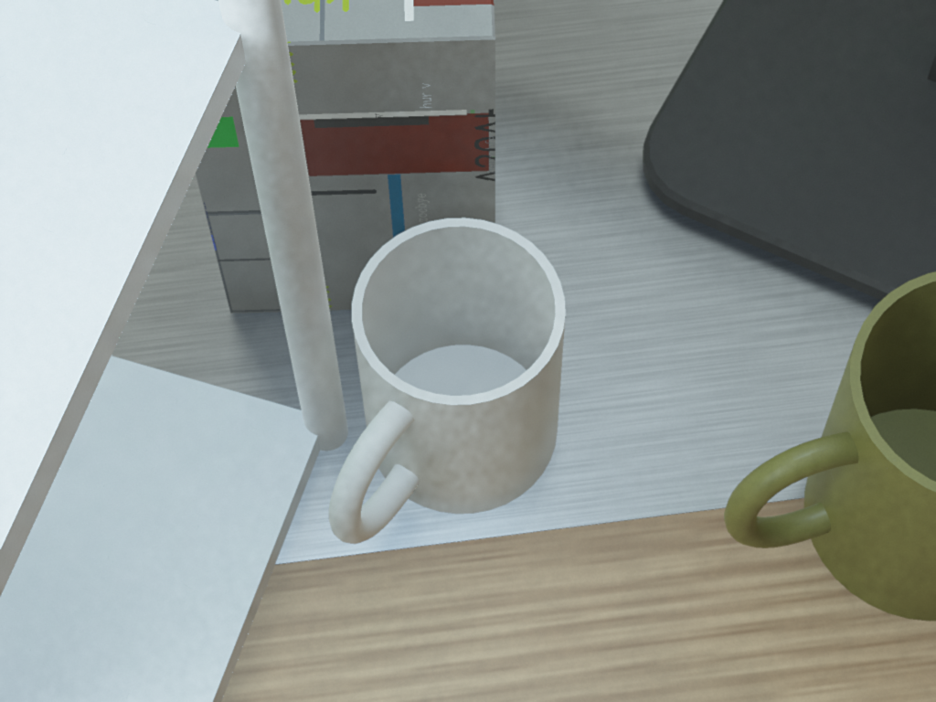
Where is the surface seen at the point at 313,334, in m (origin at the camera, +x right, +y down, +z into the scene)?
(-0.047, -0.005, 0.580)

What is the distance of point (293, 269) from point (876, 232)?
0.777ft

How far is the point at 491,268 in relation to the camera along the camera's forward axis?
24.28 inches

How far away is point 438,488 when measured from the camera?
2.051 feet

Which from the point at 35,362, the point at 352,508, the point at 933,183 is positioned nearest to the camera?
the point at 35,362

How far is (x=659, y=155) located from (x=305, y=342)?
177 millimetres

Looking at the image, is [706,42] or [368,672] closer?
[368,672]

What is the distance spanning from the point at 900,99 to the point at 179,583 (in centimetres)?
31.5

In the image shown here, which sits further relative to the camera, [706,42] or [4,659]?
[706,42]

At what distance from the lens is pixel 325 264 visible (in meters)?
0.650

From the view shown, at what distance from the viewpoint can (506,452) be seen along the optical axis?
0.606 meters

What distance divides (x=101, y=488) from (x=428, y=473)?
0.363 ft

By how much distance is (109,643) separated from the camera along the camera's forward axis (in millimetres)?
610

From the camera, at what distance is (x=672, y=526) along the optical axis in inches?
25.17

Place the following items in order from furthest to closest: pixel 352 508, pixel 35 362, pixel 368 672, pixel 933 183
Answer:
pixel 933 183
pixel 368 672
pixel 352 508
pixel 35 362

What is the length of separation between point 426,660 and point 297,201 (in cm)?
17.7

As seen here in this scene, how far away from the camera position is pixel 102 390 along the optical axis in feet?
2.140

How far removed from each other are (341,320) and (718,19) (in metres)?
0.186

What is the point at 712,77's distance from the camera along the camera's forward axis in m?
0.712

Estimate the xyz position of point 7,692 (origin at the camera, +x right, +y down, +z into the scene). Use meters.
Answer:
(-0.145, 0.107, 0.603)

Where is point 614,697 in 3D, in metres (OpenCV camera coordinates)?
(0.047, 0.111, 0.612)

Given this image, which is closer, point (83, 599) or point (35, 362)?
point (35, 362)

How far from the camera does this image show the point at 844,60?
714 millimetres
